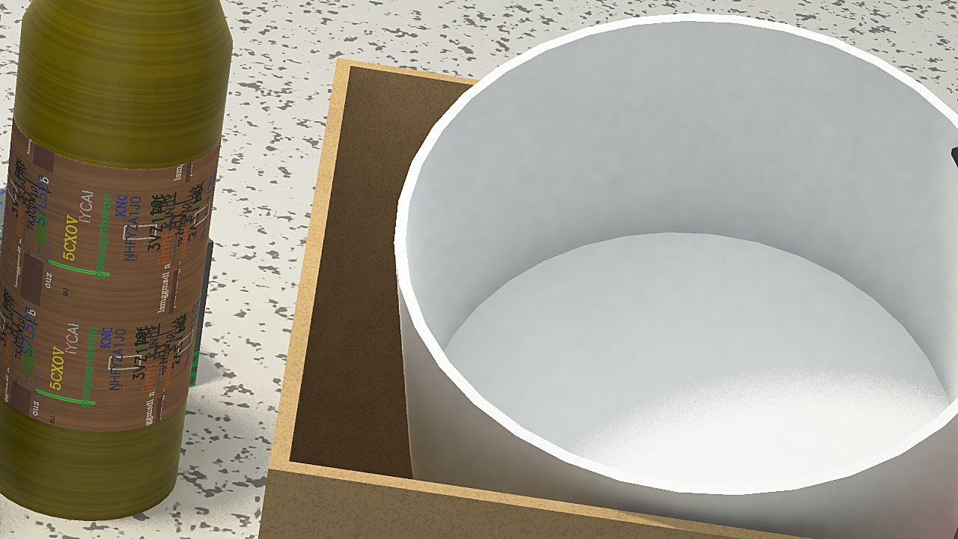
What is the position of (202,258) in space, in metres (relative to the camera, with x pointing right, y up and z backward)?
(-0.103, 0.004, -1.017)

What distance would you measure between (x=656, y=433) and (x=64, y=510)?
0.311 metres

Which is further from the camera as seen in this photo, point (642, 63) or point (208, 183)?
point (208, 183)

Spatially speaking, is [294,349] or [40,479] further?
[40,479]

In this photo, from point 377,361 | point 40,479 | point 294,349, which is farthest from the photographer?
point 40,479

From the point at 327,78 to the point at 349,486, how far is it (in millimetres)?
773

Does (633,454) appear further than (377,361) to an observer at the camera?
No

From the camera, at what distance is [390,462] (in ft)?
3.197

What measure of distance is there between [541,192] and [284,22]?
2.252ft

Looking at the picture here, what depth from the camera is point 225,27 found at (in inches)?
38.65

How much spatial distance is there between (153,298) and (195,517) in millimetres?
100

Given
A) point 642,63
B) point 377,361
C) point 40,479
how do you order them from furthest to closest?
1. point 40,479
2. point 377,361
3. point 642,63

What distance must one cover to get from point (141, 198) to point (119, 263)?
0.089ft

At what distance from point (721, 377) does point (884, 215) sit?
68 millimetres

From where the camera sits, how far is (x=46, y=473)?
40.44 inches

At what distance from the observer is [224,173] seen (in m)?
1.316

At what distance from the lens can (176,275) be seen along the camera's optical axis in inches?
39.43

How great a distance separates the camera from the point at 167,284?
1000 mm

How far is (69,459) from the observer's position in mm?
1023

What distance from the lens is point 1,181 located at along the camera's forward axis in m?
1.271

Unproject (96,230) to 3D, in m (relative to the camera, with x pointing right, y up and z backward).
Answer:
(-0.137, 0.014, -0.978)

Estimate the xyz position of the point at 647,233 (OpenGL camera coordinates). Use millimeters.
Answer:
(53, 11, -856)

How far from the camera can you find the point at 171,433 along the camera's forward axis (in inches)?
41.03
